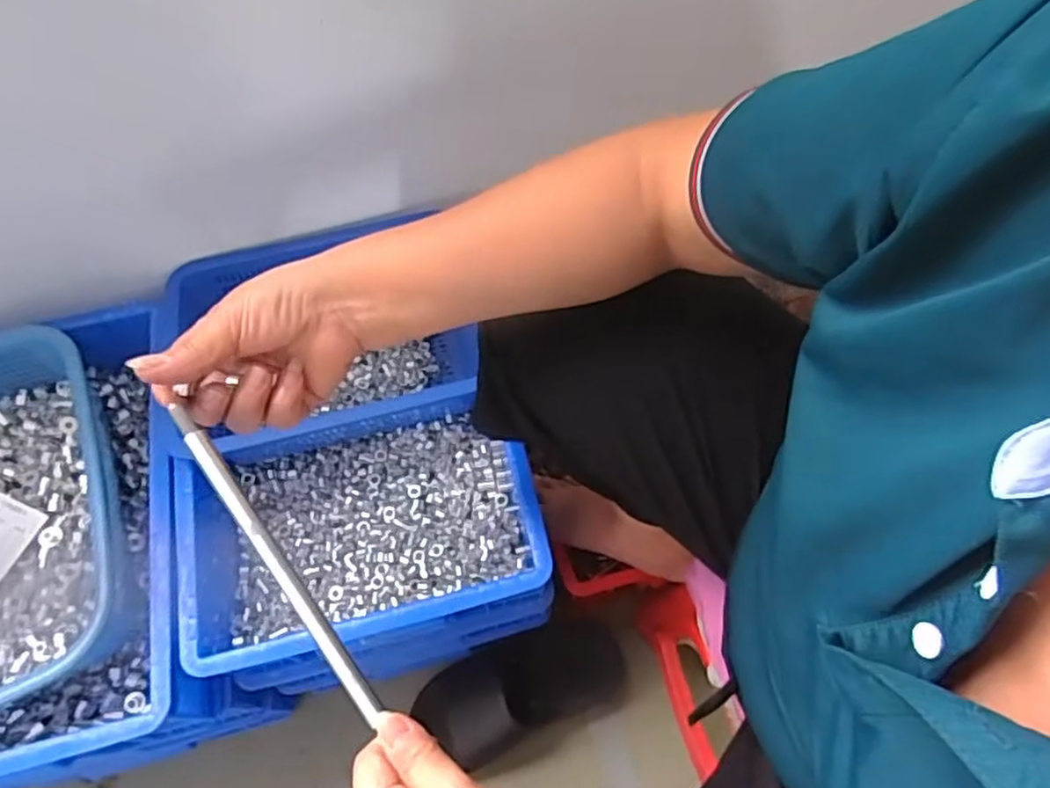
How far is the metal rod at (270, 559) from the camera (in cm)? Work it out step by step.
Endpoints: (172, 404), (379, 724)
Real size ≈ 20.6 cm
Size in pixels = √((379 - 172)² + (724 - 404)²) = 381 px
Focal length ≈ 680 px
Depth = focal length · real size / size in pixels = 680 · 20.6 / 381 = 36.8 cm
